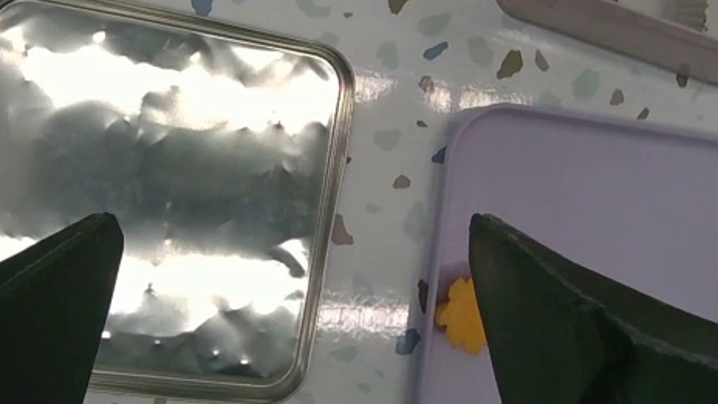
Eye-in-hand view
* **the lid at [146, 136] left-right offset:** left 3 in
* **fingertips to the lid at [146, 136] along approach axis:** 5 in
